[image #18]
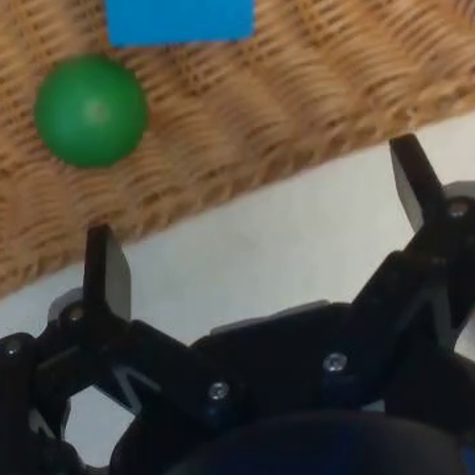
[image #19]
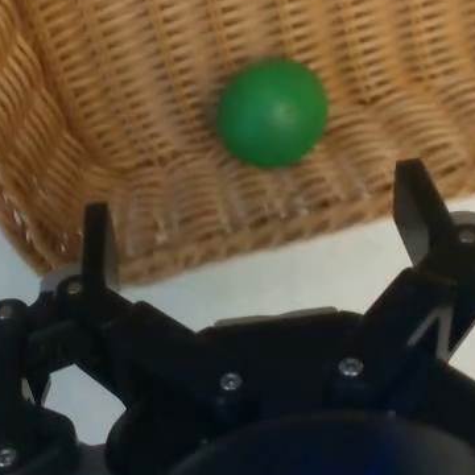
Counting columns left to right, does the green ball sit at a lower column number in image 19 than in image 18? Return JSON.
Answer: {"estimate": "no"}
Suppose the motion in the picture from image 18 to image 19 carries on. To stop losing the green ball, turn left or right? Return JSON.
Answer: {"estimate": "right"}
